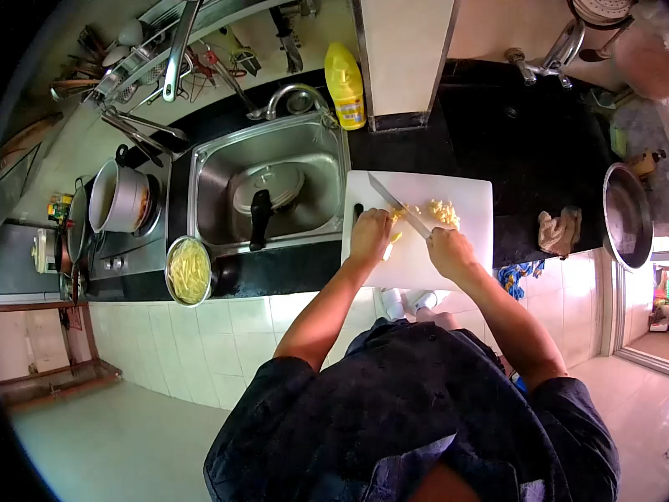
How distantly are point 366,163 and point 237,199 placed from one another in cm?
42.0

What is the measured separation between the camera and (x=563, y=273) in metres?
1.012

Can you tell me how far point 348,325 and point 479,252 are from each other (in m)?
0.681

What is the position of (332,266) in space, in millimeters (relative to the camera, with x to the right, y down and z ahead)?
(-5, 36, 603)

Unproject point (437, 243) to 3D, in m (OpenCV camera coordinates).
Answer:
(0.177, -0.013, 0.421)

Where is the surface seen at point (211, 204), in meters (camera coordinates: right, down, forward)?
(-0.432, -0.159, 0.814)

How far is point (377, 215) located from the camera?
1.666 feet

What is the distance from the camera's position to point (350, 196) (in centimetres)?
60.2

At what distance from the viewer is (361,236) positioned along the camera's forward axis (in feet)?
1.621

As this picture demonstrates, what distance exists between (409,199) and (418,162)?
0.467ft

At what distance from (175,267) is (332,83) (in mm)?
623

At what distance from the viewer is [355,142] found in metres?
0.642

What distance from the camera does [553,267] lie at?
1038 millimetres

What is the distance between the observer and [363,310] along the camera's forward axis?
126.0cm

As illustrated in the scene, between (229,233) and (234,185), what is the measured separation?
0.169 metres

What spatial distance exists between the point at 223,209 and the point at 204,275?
30.7 cm

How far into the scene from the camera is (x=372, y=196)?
1.931 ft

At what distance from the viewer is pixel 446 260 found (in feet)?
1.297
